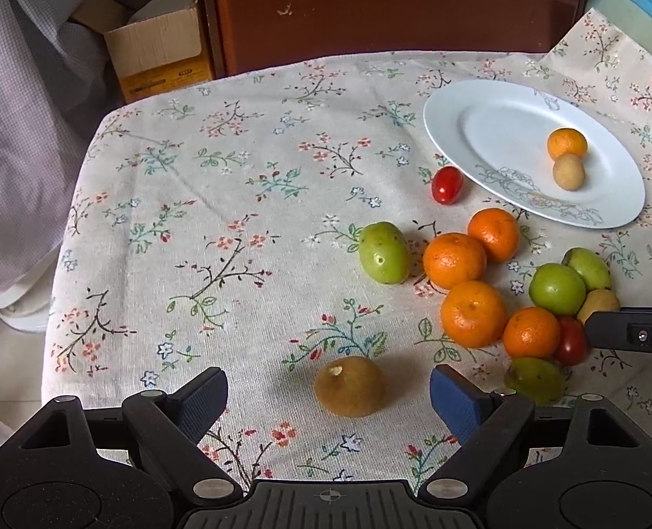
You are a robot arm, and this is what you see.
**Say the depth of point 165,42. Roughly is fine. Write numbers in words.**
Forty-three centimetres.

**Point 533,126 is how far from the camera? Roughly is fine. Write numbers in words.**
Thirty-two centimetres.

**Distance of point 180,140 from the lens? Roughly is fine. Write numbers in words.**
Thirty-one centimetres.

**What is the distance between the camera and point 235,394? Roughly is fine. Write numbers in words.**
Eighteen centimetres.

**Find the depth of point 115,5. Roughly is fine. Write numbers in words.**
Fifty-two centimetres.

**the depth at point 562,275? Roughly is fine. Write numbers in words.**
Nineteen centimetres.

